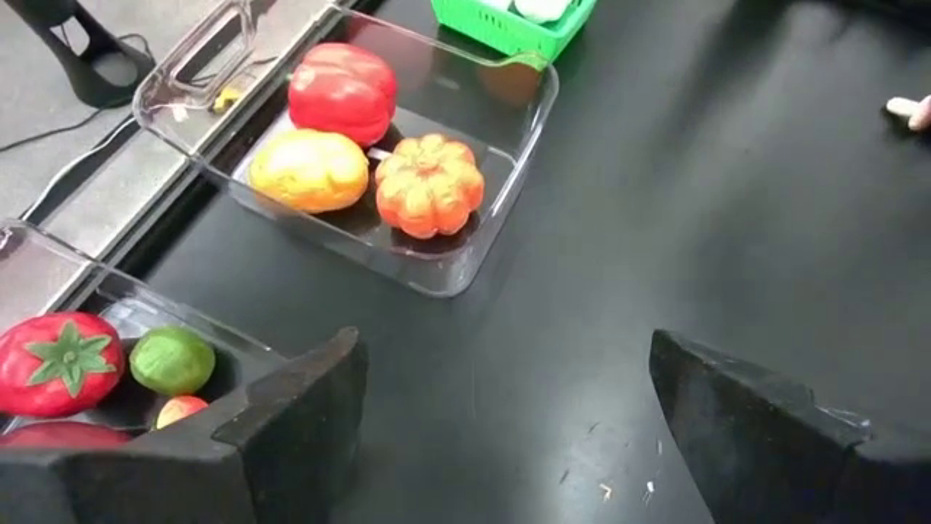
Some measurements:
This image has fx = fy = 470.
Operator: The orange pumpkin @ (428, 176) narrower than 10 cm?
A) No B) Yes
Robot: B
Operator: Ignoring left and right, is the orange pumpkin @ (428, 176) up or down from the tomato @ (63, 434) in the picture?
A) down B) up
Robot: B
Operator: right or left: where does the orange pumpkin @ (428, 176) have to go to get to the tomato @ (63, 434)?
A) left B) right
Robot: A
